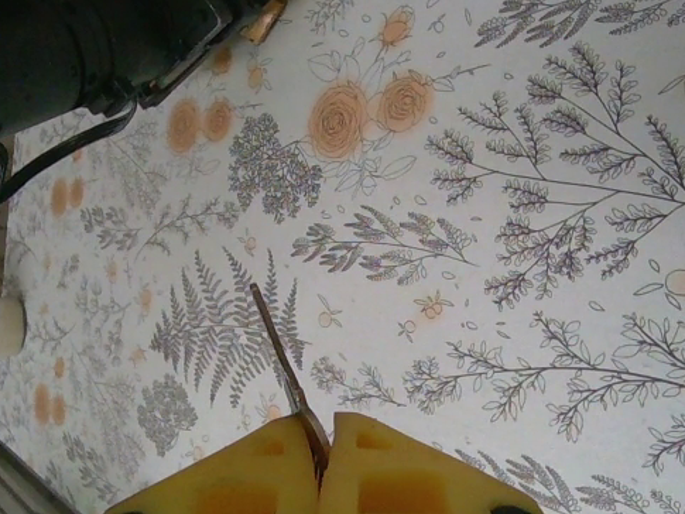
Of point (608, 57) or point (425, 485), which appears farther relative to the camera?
point (608, 57)

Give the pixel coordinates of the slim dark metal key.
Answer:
(284, 365)

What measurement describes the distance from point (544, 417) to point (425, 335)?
0.059 metres

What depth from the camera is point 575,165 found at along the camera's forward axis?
0.212 meters

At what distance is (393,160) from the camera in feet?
0.873

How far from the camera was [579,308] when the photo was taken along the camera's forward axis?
0.210 metres

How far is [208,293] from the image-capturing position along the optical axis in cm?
35.7

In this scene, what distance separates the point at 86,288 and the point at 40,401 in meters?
0.148

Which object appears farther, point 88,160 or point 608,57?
point 88,160

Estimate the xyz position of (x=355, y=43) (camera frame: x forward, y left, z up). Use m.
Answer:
(0.284, -0.006, 0.112)

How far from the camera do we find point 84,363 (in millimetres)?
472

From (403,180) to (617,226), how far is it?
0.314ft

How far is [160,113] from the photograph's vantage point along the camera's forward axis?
40.6 cm

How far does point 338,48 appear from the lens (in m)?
0.292

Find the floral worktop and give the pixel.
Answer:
(589, 181)

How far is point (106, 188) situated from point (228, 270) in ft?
0.607

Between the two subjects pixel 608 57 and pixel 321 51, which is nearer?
pixel 608 57

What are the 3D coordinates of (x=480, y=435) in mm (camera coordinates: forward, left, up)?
(233, -57, -74)

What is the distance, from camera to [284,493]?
69mm
